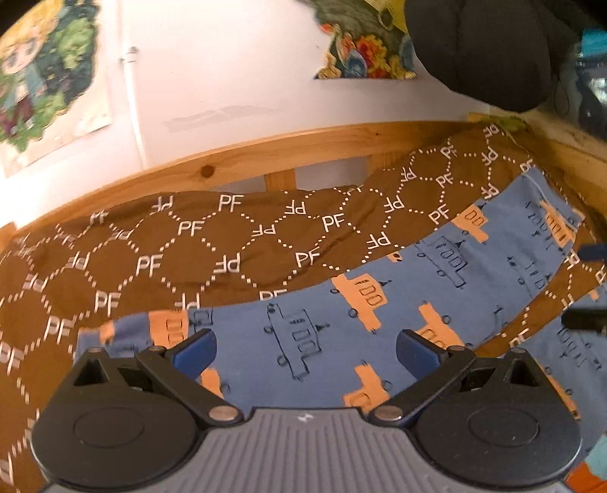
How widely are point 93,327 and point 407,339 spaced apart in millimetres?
299

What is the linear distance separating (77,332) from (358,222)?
40.0 centimetres

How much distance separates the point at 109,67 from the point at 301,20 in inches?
14.43

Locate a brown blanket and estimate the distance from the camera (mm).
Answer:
[228, 243], 381 mm

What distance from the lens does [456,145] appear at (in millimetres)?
451

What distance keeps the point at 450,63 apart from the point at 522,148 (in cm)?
22.9

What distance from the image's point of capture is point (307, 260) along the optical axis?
1.245 ft

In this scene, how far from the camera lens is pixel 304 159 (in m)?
0.472

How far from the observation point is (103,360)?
0.072 metres

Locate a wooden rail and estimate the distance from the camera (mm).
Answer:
[304,152], 466 mm

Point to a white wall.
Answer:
(228,76)

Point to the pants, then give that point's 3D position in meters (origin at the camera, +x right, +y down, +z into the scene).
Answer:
(436, 288), at (0.144, 0.030, 0.292)

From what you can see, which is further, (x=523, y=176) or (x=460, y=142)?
(x=460, y=142)

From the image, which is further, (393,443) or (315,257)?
(315,257)

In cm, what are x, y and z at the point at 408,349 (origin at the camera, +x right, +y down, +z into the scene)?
(4.4, 3.9, 11.5)

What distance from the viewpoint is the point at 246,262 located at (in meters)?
0.371

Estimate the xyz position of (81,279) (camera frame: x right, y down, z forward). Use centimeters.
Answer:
(-27.7, 2.1, 26.5)

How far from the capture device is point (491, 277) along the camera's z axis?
0.278 m

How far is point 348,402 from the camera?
0.747ft

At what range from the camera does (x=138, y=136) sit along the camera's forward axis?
1.319ft
